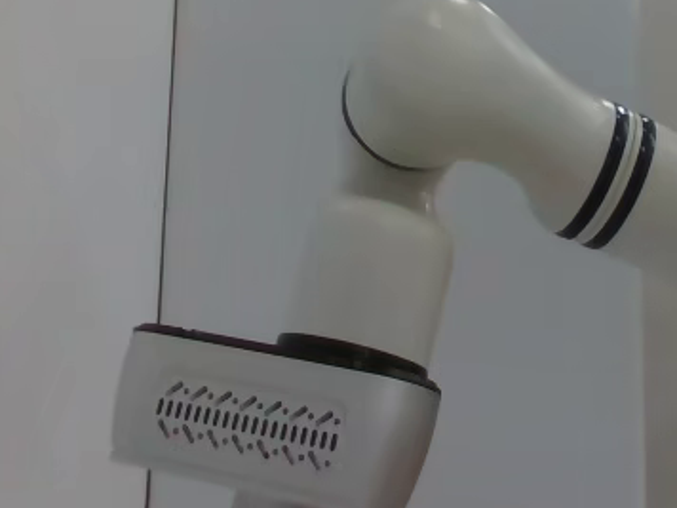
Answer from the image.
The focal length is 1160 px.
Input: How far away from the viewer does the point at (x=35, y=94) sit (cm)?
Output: About 78.6 cm.
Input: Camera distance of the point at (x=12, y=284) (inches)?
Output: 30.1 in.
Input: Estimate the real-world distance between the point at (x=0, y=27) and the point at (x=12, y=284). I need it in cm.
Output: I'd say 16.3 cm.
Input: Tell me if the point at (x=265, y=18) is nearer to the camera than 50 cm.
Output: no
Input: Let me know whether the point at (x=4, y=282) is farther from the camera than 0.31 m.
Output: yes
